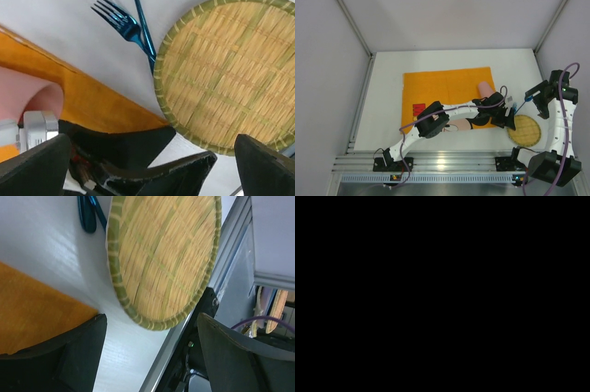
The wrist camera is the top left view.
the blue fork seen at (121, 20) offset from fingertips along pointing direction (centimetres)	18.3
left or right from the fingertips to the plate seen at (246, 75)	right
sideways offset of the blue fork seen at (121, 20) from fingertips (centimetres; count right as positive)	-3.6
